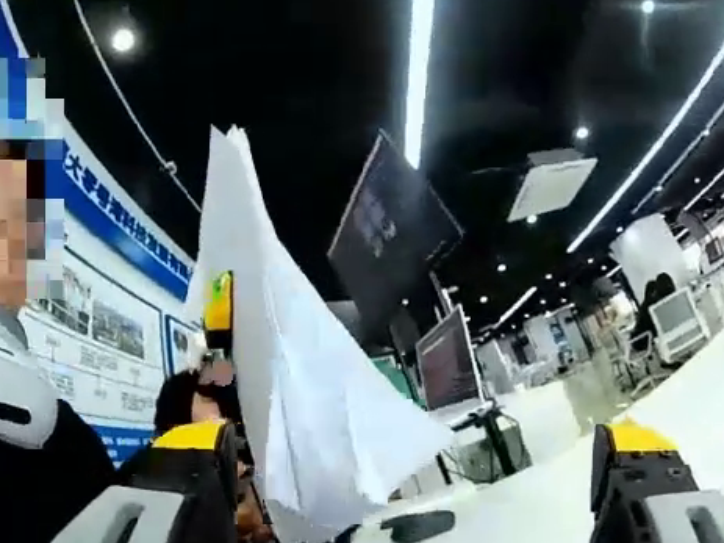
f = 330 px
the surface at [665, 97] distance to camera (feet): 7.0
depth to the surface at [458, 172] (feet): 10.0
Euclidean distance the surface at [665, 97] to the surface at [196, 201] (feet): 16.7
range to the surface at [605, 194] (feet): 12.5
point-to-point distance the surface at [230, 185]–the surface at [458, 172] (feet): 10.2
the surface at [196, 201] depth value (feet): 8.5
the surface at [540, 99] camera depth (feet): 7.6
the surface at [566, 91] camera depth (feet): 7.3
